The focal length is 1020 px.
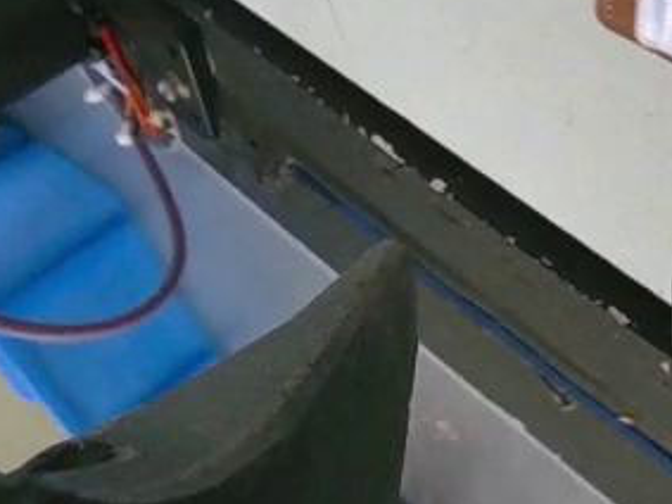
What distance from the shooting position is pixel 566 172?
279 millimetres

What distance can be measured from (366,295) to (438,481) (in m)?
0.467

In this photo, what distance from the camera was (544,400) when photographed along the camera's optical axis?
38.1 cm

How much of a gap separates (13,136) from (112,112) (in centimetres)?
23.5

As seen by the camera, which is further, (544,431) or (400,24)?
(544,431)

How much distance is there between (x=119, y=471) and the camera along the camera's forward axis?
0.239ft

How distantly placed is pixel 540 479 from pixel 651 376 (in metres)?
0.142

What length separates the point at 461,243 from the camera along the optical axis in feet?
1.179

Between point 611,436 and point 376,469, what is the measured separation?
257 mm

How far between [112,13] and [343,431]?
1.295ft

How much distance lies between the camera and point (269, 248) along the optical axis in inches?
20.82

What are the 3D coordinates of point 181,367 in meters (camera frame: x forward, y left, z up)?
(0.798, 0.108, -0.082)

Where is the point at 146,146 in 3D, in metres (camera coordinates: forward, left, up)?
(0.574, 0.098, 0.058)

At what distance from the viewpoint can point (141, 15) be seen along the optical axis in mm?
436

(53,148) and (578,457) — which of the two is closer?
(578,457)

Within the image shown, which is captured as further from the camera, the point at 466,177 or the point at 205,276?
the point at 205,276

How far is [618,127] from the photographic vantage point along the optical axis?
0.247 meters

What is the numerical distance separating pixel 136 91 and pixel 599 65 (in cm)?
29.1

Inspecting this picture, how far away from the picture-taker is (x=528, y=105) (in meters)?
0.273

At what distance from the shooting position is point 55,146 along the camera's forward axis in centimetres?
78.0

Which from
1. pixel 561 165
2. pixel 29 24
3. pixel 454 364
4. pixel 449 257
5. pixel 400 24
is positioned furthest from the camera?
pixel 29 24

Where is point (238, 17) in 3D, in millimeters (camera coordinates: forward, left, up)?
(393, 36, 88)

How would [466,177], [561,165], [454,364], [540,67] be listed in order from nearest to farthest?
[540,67], [561,165], [466,177], [454,364]
